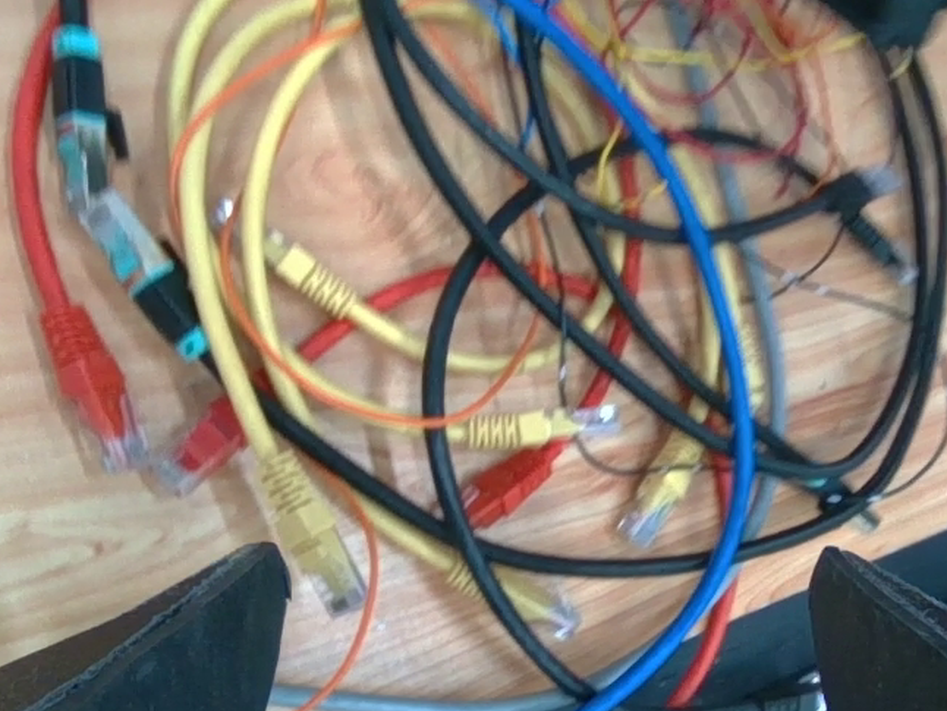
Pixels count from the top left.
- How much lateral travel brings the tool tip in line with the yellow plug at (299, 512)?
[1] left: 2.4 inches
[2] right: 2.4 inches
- 1
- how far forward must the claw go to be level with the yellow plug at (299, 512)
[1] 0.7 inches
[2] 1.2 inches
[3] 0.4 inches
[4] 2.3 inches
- 4
